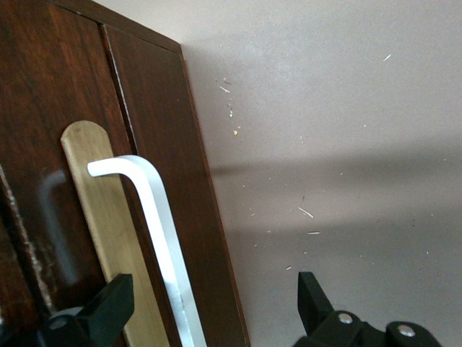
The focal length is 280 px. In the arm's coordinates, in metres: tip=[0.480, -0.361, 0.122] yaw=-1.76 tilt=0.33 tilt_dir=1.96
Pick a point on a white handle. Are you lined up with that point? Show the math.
White handle: pixel (162, 246)
Spot straight below the gripper: (258, 205)
Error right in the image ≈ -0.016 m
Error up in the image ≈ 0.037 m (as if seen from straight overhead; perspective puts the point's pixel below the landing spot)
Image right, in the arm's axes = (cos(yaw), sin(yaw)) = (cos(-1.76), sin(-1.76)) = (-0.188, -0.982)
Image up, in the arm's axes = (-sin(yaw), cos(yaw)) = (0.982, -0.188)
Move = error right × image right + error up × image up = -0.016 × (-0.188, -0.982) + 0.037 × (0.982, -0.188) = (0.039, 0.009) m
New position = tip + move = (0.480, -0.361) + (0.039, 0.009) = (0.519, -0.352) m
Distance to move = √(0.039² + 0.009²) = 0.040 m
Lined up (within 0.02 m)? 0.040 ≥ 0.02, so no
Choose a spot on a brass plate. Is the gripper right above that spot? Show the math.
Brass plate: pixel (101, 217)
Spot straight below the gripper: (258, 205)
Error right in the image ≈ -0.048 m
Error up in the image ≈ 0.049 m (as if seen from straight overhead; perspective puts the point's pixel below the landing spot)
Image right, in the arm's axes = (cos(yaw), sin(yaw)) = (cos(-1.76), sin(-1.76)) = (-0.188, -0.982)
Image up, in the arm's axes = (-sin(yaw), cos(yaw)) = (0.982, -0.188)
Move = error right × image right + error up × image up = -0.048 × (-0.188, -0.982) + 0.049 × (0.982, -0.188) = (0.057, 0.038) m
New position = tip + move = (0.480, -0.361) + (0.057, 0.038) = (0.537, -0.323) m
Distance to move = √(0.057² + 0.038²) = 0.069 m
Lined up (within 0.02 m)? 0.069 ≥ 0.02, so no
